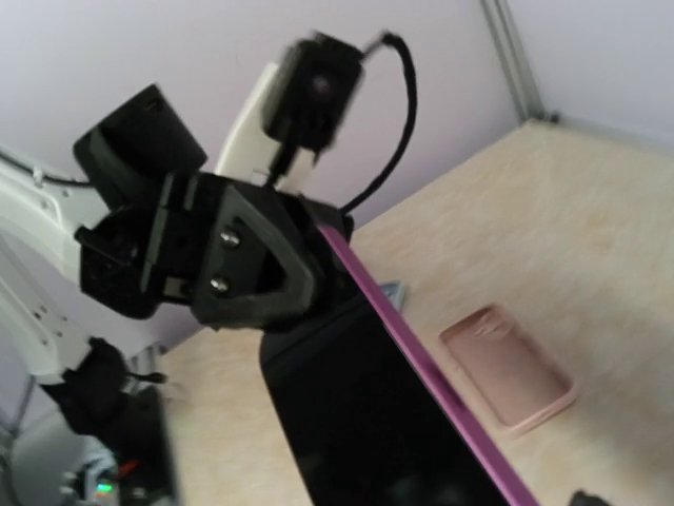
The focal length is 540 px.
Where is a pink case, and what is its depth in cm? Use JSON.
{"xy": [524, 387], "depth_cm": 44.0}
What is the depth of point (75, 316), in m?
0.754
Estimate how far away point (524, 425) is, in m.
0.404
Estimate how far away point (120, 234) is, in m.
0.342
